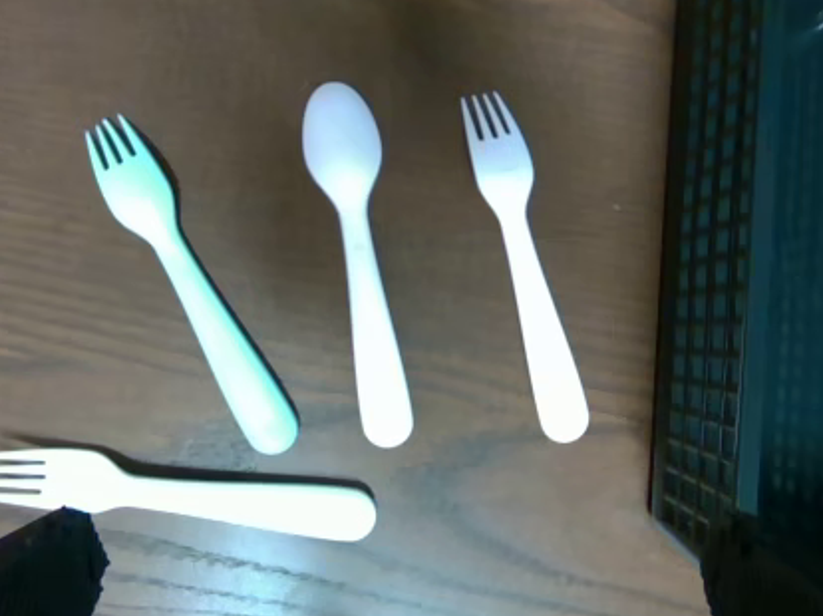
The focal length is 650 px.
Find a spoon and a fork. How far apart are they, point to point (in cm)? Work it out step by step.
Spoon: pixel (338, 126), depth ≈ 27.7 cm
Fork: pixel (497, 146), depth ≈ 28.4 cm
Difference across the image ≈ 7.0 cm
Depth difference = 28.4 − 27.7 = 0.7 cm
Total distance = √(difference across the image² + depth difference²) = √(7.0² + 0.7²) = 7.0 cm
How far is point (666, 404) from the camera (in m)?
0.282
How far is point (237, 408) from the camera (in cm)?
27.5
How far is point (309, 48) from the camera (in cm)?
28.4
